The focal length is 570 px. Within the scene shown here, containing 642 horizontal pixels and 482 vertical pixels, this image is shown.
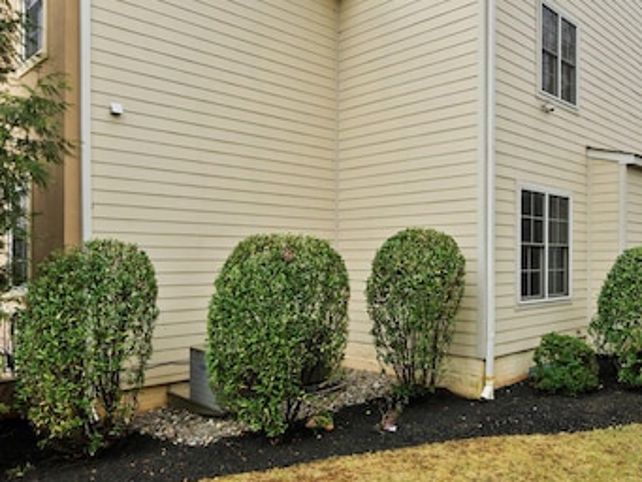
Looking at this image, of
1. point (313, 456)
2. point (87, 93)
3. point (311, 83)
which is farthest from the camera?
point (311, 83)

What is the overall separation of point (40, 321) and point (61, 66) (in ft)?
9.47

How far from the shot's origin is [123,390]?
6.23m

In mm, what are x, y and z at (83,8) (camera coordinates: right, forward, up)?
(-2579, 6348, 2569)

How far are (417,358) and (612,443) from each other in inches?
89.1

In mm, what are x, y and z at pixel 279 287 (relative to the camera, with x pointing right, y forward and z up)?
(-362, 5423, -411)

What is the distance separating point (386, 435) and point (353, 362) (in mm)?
2828

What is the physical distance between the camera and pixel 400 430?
19.8ft

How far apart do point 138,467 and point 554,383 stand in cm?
488

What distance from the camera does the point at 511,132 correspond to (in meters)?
7.38

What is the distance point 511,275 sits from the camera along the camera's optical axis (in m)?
7.49

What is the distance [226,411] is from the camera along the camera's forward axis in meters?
6.23

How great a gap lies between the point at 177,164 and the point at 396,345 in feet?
11.3

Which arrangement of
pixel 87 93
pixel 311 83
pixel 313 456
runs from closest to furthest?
pixel 313 456, pixel 87 93, pixel 311 83

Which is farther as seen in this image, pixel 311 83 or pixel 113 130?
pixel 311 83

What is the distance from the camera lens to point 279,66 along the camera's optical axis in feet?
26.9

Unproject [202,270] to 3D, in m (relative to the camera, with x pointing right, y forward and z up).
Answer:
(-1.45, 7.40, -0.34)

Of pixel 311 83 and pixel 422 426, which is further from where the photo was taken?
pixel 311 83

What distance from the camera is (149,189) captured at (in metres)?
6.91

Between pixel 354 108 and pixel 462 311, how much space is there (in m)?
3.54

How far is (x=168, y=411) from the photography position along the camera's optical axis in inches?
272

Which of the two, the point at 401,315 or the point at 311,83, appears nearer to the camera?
the point at 401,315

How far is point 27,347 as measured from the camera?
531 cm
